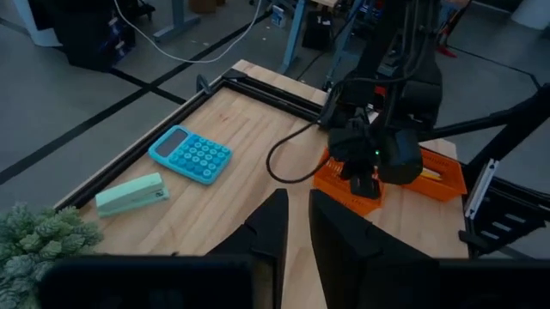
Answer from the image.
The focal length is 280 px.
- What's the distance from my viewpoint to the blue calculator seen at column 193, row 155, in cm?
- 60.0 cm
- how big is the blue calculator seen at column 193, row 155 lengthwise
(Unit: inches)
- 6.3 in
